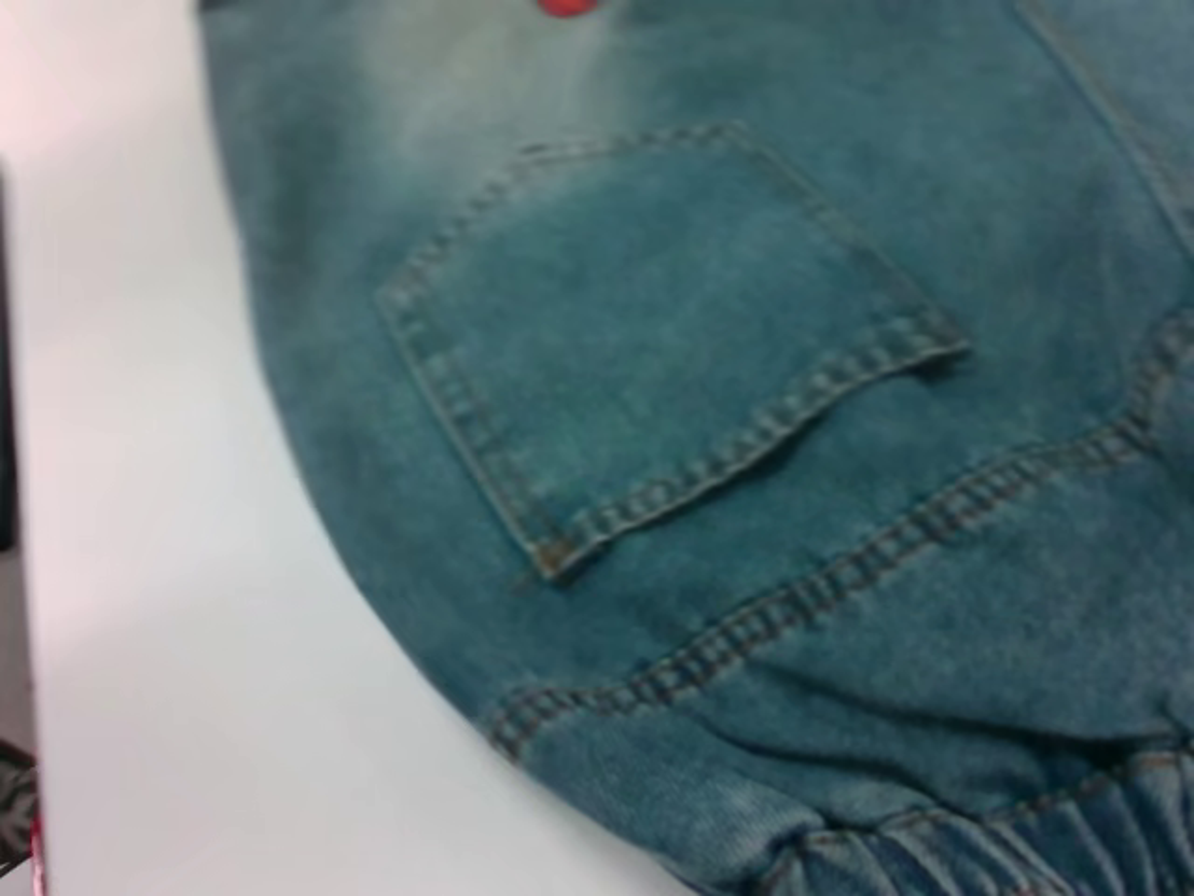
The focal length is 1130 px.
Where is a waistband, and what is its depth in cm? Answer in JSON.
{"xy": [1008, 850], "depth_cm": 21.8}
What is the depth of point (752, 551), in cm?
26.0
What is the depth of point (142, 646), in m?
0.290
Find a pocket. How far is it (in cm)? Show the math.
Position in the image: (653, 336)
Opposite edges: (441, 419), (826, 205)
Span in pixels = √((826 − 441)² + (419 − 205)²) = 440 px
Actual span ≈ 12.8 cm
Depth = focal length × actual span / span in pixels = 1130 × 12.8 / 440 = 32.9 cm
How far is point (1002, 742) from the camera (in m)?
0.227
